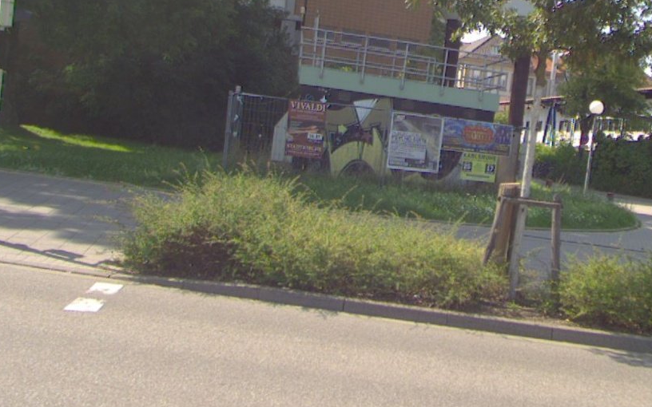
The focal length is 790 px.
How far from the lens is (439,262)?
792 cm

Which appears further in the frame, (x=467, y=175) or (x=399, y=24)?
(x=399, y=24)

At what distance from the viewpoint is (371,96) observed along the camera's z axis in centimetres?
1829

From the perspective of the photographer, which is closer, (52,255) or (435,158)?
(52,255)

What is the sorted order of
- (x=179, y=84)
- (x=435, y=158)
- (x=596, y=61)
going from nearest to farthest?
1. (x=596, y=61)
2. (x=435, y=158)
3. (x=179, y=84)

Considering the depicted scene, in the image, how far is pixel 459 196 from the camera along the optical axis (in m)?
16.9

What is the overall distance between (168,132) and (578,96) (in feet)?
96.6

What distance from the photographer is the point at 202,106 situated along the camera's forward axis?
24.7 meters

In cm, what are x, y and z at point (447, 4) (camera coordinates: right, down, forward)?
(123, -194, 782)

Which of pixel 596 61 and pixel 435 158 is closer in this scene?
pixel 596 61

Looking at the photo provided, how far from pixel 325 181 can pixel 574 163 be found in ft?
105

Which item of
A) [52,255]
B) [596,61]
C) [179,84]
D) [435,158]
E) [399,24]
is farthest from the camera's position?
[399,24]

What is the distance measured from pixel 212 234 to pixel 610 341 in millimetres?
4042

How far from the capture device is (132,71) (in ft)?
79.7

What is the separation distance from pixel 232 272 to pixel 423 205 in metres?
7.77

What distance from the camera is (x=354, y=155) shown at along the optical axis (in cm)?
1839

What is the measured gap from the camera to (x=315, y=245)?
7.91 m

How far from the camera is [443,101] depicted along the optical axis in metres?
18.3

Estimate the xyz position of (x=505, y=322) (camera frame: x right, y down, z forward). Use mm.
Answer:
(1710, 1088, 7401)

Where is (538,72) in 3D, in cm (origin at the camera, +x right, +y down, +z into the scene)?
(224, -133, 807)

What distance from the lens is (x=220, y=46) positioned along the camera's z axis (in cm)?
2517

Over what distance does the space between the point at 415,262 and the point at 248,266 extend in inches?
65.6

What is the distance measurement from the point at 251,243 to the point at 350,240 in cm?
100
